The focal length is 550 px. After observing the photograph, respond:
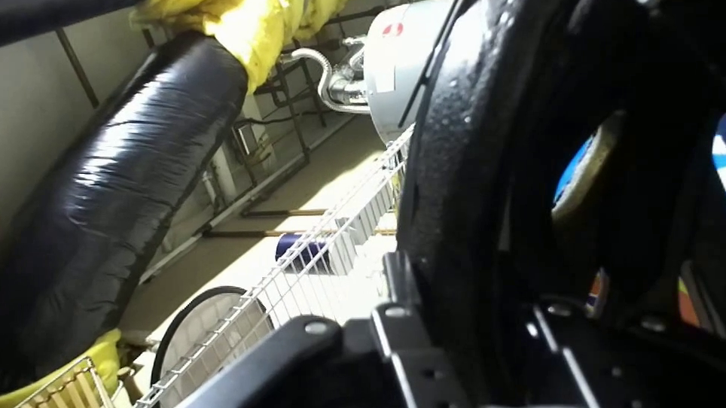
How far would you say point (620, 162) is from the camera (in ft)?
0.550

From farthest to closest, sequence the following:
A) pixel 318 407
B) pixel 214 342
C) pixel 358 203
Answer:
pixel 358 203 → pixel 214 342 → pixel 318 407

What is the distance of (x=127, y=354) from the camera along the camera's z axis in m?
1.485

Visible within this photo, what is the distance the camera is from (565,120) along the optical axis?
5.92 inches

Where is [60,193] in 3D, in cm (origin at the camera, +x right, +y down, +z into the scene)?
(-78.6, -2.8, 142.0)

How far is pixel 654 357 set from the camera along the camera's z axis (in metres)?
0.117

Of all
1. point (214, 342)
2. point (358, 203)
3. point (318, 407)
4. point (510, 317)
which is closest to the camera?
point (318, 407)

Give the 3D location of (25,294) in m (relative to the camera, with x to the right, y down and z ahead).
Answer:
(-0.805, 0.217, 1.298)

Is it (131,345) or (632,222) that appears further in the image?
(131,345)

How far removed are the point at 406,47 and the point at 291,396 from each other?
1.894m

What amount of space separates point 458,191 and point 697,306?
0.114 meters

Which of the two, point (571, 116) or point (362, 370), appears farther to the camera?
point (571, 116)

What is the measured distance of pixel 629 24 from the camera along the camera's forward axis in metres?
0.140

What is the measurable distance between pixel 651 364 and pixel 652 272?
6.8 centimetres

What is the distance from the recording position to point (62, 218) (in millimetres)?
1380

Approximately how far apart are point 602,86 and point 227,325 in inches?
29.00

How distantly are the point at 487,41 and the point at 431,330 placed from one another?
7.3 centimetres

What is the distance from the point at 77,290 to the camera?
134.3 centimetres

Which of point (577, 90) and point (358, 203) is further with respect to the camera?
point (358, 203)

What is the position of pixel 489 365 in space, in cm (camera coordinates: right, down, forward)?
(3.2, 4.1, 14.0)

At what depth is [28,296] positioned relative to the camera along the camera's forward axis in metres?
1.298

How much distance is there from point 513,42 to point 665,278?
9.5 centimetres

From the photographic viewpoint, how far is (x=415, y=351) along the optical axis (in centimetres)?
10.4
